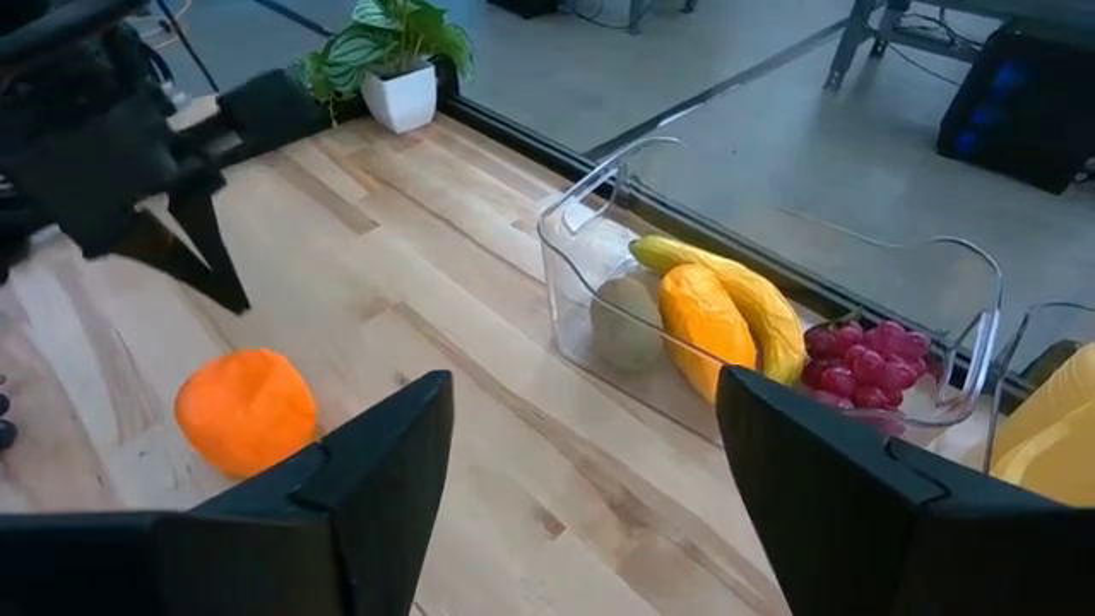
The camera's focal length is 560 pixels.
The fruit seen at x=625, y=341 to the yellow bottle seen at x=1044, y=452, how far? No need to be exact.
roughly 218 millimetres

Edge to edge, how wide is the fruit seen at x=625, y=341? No need to be exact.
roughly 49 millimetres

Camera-to-fruit seen at x=625, y=341 range? No need to be exact.
roughly 378 millimetres

